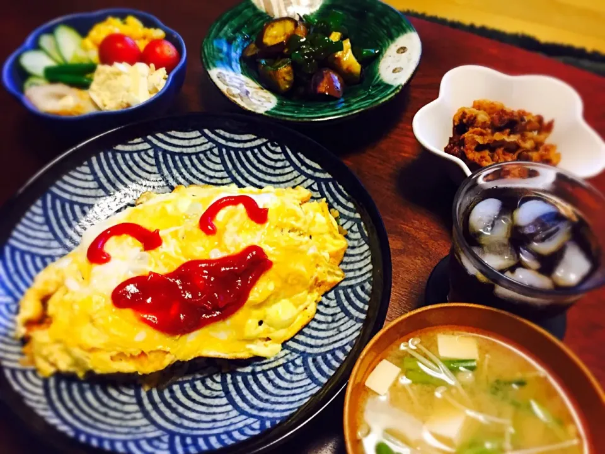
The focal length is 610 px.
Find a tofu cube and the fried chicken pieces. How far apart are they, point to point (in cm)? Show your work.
Tofu cube: at (450, 423), depth: about 31.4 cm
Fried chicken pieces: at (500, 136), depth: about 39.4 cm
Offset in the image plane: about 16.6 cm
Depth offset = 39.4 - 31.4 = 8.0 cm
Total distance = sqrt(offset in the image plane^2 + depth offset^2) = sqrt(16.6^2 + 8.0^2) = 18.4 cm
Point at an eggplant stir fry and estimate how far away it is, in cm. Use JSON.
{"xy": [308, 57], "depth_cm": 46.7}
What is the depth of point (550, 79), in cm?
39.5
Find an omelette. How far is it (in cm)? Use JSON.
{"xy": [137, 337], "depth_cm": 35.3}
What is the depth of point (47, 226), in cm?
39.7
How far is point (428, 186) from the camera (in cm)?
43.7
